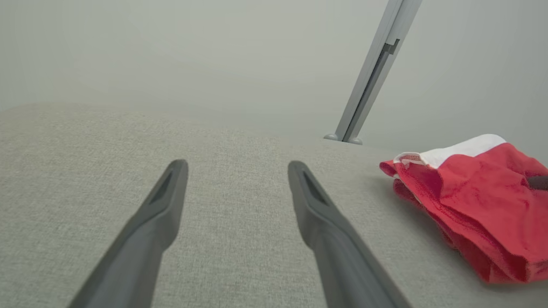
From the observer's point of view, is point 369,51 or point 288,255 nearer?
point 288,255

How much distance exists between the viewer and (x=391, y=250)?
245 mm

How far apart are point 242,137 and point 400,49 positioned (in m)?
0.489

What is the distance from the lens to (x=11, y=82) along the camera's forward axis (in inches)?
24.93

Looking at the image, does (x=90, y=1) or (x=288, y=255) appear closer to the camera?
(x=288, y=255)

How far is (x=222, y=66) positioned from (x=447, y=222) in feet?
1.815

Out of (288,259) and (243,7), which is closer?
(288,259)

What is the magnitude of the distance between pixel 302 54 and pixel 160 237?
24.65 inches

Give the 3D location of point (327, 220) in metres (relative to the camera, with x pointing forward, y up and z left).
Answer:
(0.079, -0.019, -0.015)

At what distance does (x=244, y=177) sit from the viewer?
0.289 m

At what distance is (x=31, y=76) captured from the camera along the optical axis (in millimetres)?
626

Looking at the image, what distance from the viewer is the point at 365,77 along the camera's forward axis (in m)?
0.677

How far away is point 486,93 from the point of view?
714 millimetres

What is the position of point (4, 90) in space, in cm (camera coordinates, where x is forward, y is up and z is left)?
(64.7, 18.0, 75.7)

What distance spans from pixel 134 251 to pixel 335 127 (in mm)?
714

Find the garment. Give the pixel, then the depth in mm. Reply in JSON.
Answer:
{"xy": [488, 212], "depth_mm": 248}

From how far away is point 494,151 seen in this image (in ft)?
1.048

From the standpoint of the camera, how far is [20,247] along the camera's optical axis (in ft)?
0.548
